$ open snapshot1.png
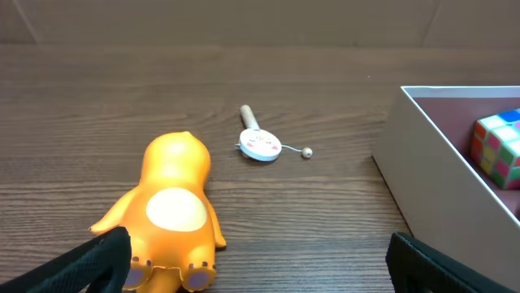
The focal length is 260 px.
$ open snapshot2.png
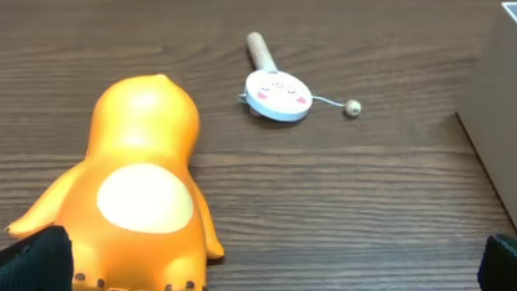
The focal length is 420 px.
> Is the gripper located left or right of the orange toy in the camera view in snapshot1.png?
right
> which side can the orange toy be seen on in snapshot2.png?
left
